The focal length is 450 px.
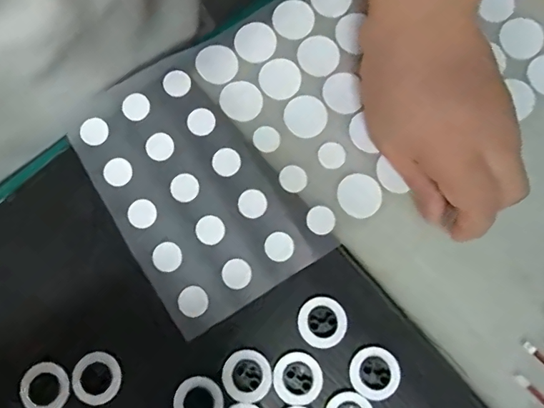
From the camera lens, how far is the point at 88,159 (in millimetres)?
277

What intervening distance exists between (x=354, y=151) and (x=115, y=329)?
18.6cm

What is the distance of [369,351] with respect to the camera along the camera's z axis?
0.903 feet

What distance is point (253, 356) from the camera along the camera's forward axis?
0.891 feet

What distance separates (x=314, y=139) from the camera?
295 mm

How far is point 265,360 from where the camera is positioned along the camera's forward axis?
272mm

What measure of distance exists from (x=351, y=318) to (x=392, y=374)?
0.037m

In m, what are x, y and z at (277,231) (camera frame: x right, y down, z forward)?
(0.003, 0.016, 0.281)

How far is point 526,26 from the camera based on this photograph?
1.008 feet

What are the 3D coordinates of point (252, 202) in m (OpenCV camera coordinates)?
(-0.013, -0.001, 0.282)

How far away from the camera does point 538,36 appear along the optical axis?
30.2cm

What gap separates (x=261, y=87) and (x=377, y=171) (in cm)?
9.3

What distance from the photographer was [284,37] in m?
0.299

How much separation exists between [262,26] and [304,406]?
9.39 inches

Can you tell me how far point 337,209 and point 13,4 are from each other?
0.737ft

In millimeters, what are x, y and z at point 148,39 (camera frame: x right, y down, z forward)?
(-98, -131, 342)

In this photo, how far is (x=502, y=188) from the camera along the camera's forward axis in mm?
253

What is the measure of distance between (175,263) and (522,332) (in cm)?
21.5
